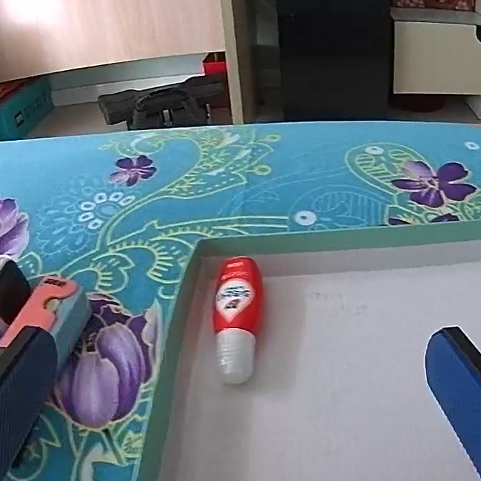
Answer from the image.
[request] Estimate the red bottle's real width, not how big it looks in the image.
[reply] 23 millimetres
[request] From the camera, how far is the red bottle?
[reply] 220 millimetres
